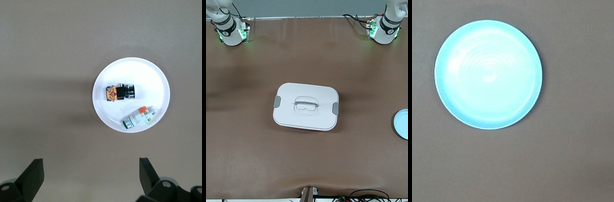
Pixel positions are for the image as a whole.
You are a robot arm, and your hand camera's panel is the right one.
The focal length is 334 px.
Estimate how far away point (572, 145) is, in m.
0.605
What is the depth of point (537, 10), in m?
0.571
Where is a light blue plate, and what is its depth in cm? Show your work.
Pixel: (488, 75)
Edge pixels: (434, 74), (543, 74)
Size in the image = 543 − 434 = 109 px
True size ≈ 18.8 cm
Distance = focal length × true size / size in the image = 334 × 18.8 / 109 = 57.6 cm
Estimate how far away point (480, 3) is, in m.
0.571
